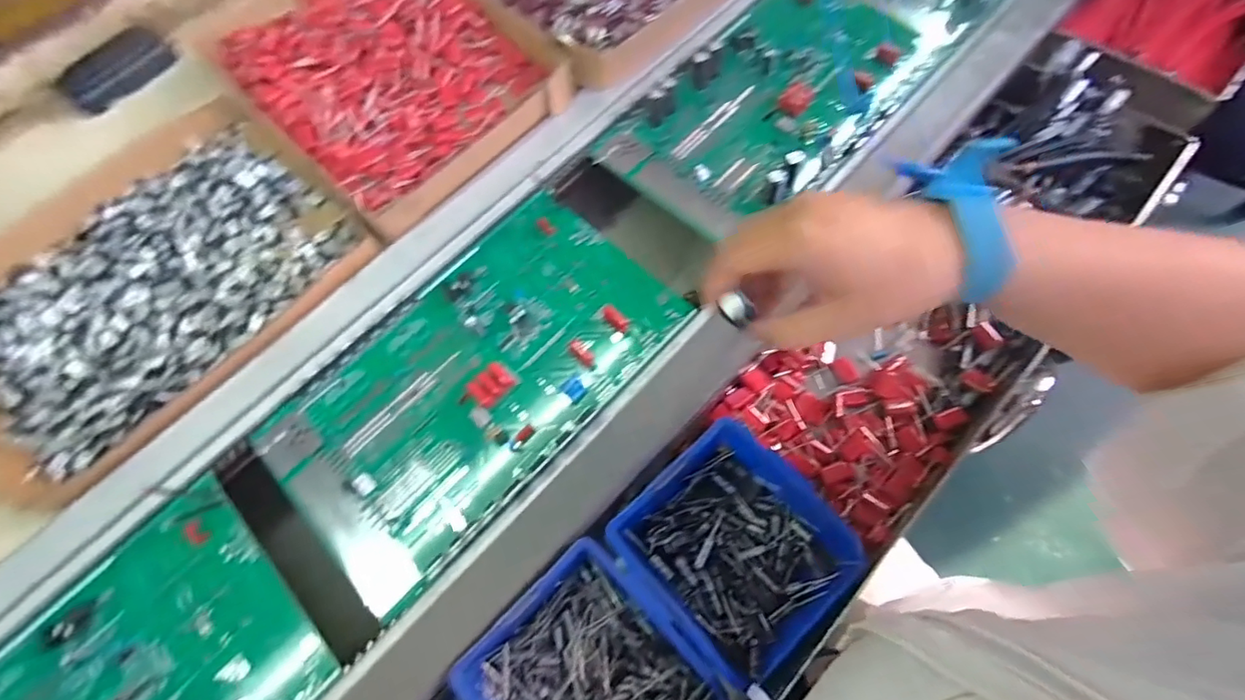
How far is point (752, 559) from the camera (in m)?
0.334
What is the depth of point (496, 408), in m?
0.394
